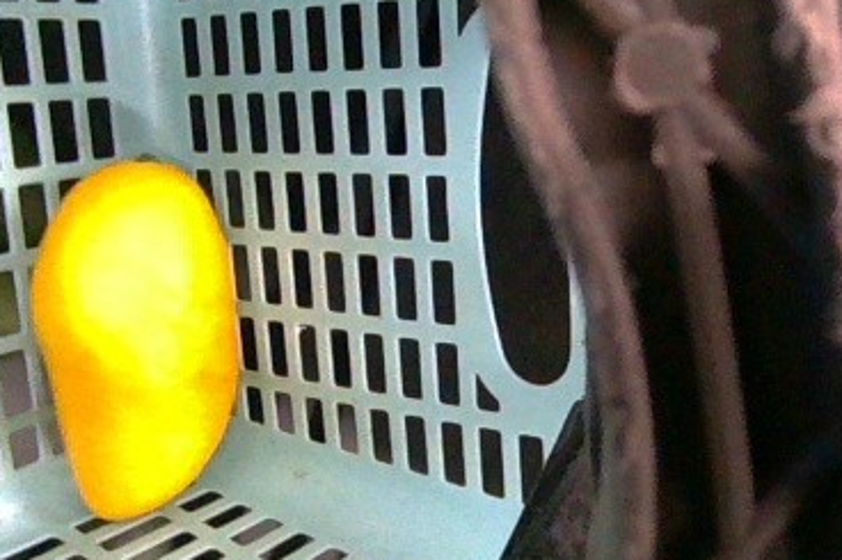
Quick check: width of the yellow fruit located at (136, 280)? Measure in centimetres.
6 cm

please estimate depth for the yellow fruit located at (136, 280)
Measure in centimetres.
29 cm

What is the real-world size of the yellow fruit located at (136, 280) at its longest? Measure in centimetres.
11 cm

